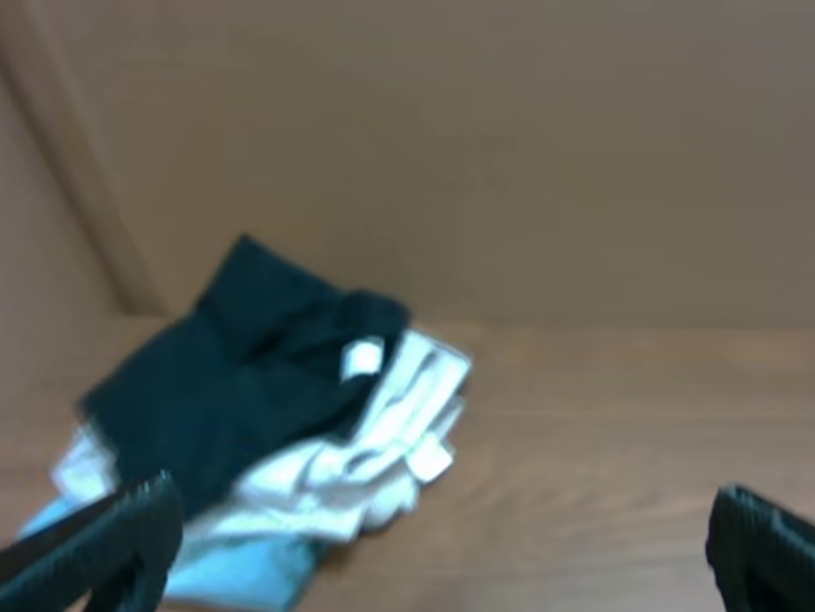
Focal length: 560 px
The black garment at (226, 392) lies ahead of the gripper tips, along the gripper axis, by 278 mm.
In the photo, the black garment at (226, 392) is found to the left of the gripper.
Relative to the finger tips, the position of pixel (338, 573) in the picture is lower.
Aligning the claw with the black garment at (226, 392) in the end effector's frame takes 169 mm left and 169 mm down.
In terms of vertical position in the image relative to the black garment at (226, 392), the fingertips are further down.
